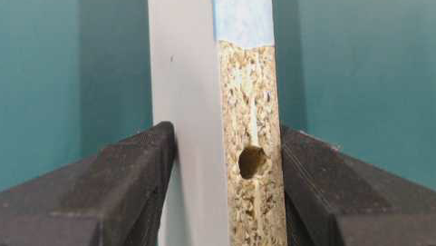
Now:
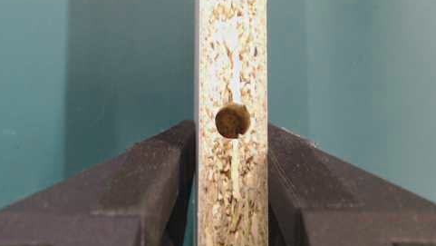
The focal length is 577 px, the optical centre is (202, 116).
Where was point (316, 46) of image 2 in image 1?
hidden
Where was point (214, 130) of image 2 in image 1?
moved
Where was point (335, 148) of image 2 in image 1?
hidden
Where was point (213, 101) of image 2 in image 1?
moved
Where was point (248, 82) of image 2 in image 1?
moved
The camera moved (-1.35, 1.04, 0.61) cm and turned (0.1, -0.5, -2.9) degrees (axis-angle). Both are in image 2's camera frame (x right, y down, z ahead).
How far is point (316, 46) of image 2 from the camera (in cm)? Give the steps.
Match in image 1: hidden, so can't triangulate
Depth: about 17.6 cm
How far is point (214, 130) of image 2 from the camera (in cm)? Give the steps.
Match in image 1: it moved, so can't triangulate
Depth: about 14.2 cm
